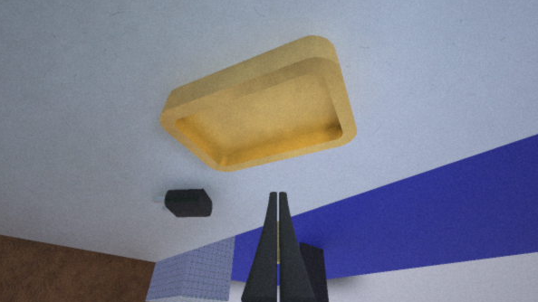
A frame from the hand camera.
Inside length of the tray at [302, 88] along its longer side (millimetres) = 88
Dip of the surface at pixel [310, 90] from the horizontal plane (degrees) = 0
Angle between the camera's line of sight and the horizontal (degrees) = 36
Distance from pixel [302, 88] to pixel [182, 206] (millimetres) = 170
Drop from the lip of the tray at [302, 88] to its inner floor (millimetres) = 10
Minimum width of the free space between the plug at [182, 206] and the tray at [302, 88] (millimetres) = 65
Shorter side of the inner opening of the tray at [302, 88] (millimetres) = 53
